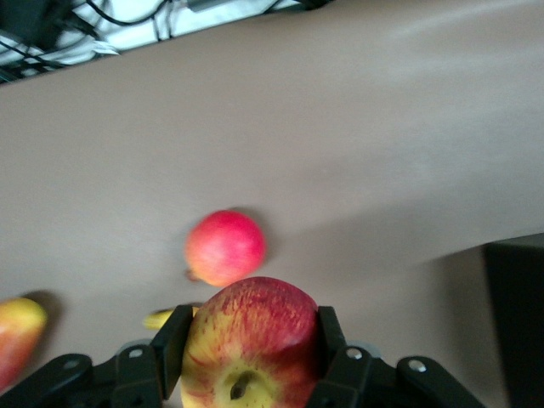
Input: Camera distance of pixel (292,72)?
Output: 375 mm
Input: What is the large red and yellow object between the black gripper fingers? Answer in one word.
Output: Apple
Input: Given the apple at (251,340) and pixel (524,201), return the one closer to the camera.
Output: The apple at (251,340)
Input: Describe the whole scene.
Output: A black gripper reaches in from the bottom of the view, with a red and yellow apple between its fingers. Other fruit lies on a plain greyish surface, including a round pinkish-red one and a red and yellow one at the left edge, and something yellow is partly hidden behind the apple. Dark cables are visible at the top left, and a black object stands at the right edge.
Input: Estimate how far the apple at (251,340) lies from pixel (87,184) in the physical scene.
Output: 323 mm
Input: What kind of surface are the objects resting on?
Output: A plain, smooth greyish surface
Input: camera to pixel (105,178) distance pls
Output: 369 mm
